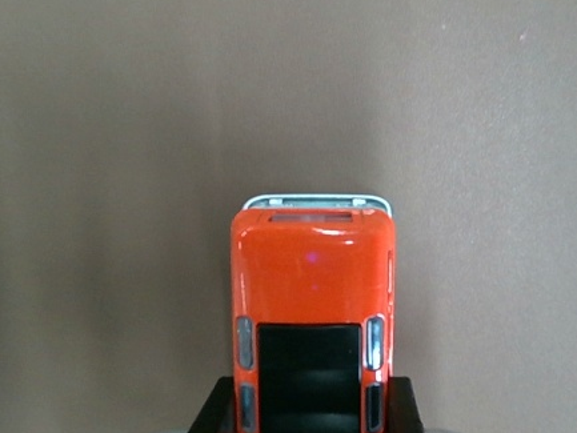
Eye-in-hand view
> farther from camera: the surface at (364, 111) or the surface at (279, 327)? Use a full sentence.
Out of the surface at (364, 111) and the surface at (279, 327), the one further from the camera is the surface at (364, 111).
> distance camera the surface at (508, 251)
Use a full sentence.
The camera is separated from the surface at (508, 251) by 172 millimeters.
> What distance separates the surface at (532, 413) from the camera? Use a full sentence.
The distance between the lens and the surface at (532, 413) is 176 millimeters.
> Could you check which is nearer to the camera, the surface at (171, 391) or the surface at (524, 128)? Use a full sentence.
Between the surface at (171, 391) and the surface at (524, 128), the lens is nearest to the surface at (524, 128).
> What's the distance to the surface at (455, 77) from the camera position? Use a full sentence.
By my estimate, the surface at (455, 77) is 170 millimeters from the camera.
